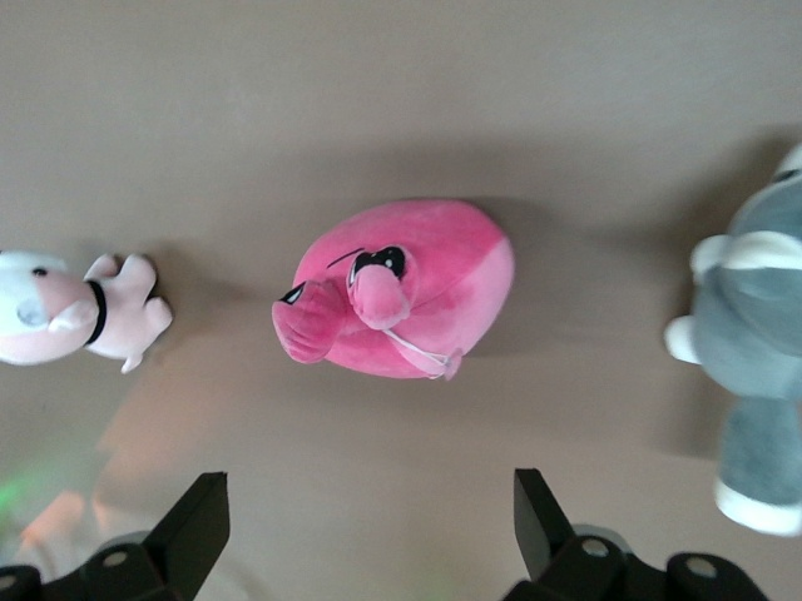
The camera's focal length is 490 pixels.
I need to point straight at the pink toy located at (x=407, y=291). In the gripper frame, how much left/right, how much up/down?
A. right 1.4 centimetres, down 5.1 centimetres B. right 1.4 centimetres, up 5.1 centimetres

B

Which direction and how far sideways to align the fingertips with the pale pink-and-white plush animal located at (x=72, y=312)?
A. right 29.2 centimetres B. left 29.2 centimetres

B

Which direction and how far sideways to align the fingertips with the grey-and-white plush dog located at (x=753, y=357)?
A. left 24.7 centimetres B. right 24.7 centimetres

B

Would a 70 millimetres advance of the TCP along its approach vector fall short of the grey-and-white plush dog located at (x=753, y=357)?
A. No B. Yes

B

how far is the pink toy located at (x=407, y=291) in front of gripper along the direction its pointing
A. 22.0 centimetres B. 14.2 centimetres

B

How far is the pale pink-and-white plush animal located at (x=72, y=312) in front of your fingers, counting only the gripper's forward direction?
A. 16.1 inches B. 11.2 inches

B

